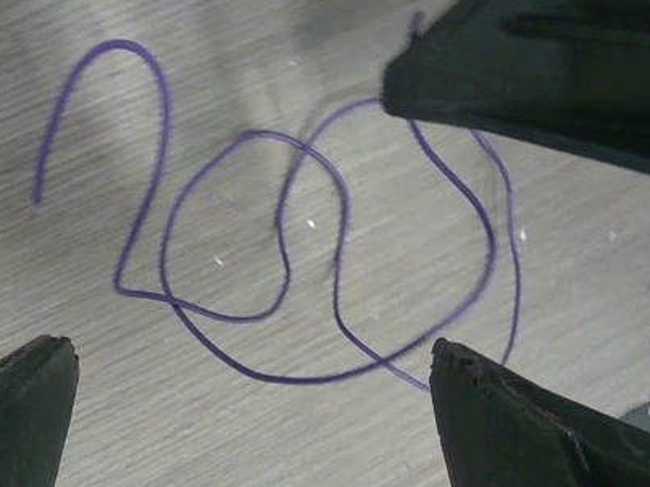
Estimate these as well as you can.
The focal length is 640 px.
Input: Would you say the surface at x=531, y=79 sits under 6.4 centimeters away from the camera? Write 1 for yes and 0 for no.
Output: 0
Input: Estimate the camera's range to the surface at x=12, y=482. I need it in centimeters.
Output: Somewhere near 10.4 centimeters.
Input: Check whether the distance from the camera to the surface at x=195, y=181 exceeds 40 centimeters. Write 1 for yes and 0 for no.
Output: 0
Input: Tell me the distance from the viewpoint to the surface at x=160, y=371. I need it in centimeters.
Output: About 21.3 centimeters.
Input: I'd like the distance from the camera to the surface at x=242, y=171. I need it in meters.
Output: Depth: 0.203 meters.
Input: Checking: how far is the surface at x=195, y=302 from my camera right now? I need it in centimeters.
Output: The surface at x=195, y=302 sits about 21.1 centimeters away.
